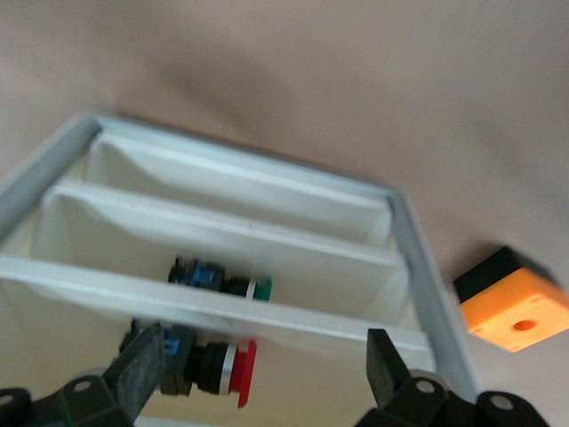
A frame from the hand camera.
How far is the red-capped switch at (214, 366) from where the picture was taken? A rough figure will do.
0.20 m
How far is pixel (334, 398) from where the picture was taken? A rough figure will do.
0.25 m
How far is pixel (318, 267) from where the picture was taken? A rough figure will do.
0.26 m
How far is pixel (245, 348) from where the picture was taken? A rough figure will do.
0.21 m
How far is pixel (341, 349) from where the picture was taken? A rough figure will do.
0.21 m
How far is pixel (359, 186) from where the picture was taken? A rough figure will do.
0.30 m
